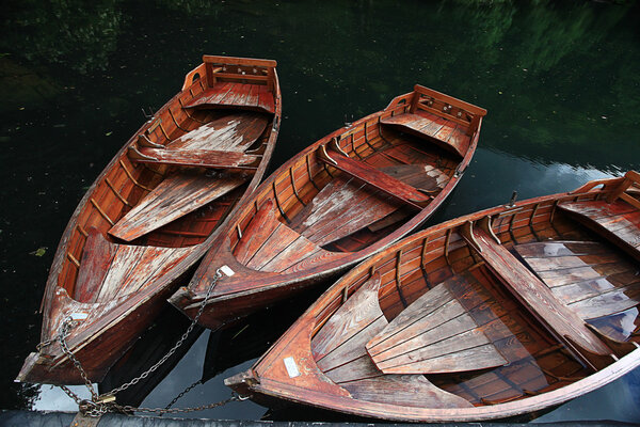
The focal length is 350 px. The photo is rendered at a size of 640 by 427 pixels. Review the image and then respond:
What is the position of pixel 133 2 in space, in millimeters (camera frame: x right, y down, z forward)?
(-9568, -10829, 18156)

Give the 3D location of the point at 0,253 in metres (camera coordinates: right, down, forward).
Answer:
(-5.42, 0.68, 6.00)

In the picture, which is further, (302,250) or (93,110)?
(93,110)

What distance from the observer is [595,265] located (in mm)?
6102

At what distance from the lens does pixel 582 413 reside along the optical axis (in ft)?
16.6

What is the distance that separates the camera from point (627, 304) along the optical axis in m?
5.55

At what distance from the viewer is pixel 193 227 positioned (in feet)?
19.8

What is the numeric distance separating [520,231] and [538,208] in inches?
20.3

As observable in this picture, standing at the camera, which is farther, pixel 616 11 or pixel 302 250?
pixel 616 11

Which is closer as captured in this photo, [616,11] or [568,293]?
[568,293]

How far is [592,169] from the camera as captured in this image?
10469mm

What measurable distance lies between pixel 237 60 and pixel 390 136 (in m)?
4.46

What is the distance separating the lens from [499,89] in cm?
1423

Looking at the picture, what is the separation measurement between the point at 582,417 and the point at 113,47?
669 inches

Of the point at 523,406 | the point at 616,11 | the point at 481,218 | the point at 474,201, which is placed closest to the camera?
the point at 523,406

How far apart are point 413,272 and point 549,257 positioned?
8.43ft

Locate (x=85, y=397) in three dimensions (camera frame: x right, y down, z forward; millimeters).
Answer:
(-3061, 2405, 4617)

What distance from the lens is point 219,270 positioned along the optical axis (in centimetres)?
434

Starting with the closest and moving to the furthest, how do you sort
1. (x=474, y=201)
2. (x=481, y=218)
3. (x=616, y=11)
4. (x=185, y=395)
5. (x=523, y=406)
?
1. (x=523, y=406)
2. (x=185, y=395)
3. (x=481, y=218)
4. (x=474, y=201)
5. (x=616, y=11)

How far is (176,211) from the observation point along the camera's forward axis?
5805 millimetres

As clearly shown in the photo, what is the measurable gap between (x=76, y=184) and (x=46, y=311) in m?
4.76

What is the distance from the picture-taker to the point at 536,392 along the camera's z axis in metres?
4.32

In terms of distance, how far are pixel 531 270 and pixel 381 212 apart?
2.62 metres
